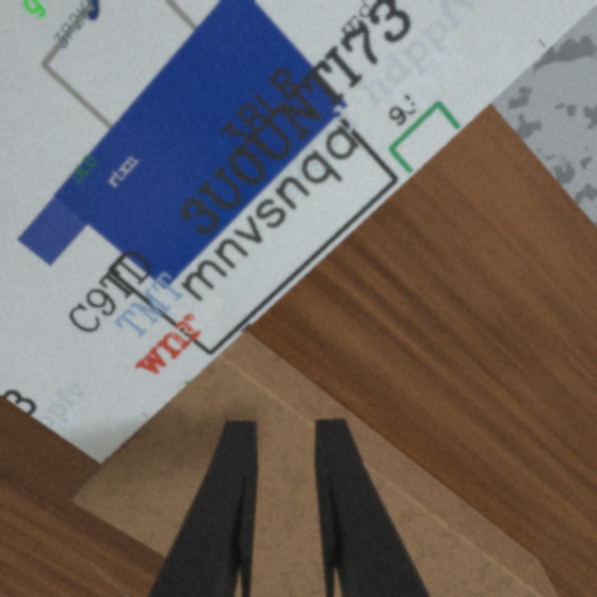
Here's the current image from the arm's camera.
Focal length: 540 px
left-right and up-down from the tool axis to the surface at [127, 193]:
left by 1 inch / up by 2 inches
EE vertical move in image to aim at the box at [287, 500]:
down
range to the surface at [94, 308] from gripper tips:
2 inches
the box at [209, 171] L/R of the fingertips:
left
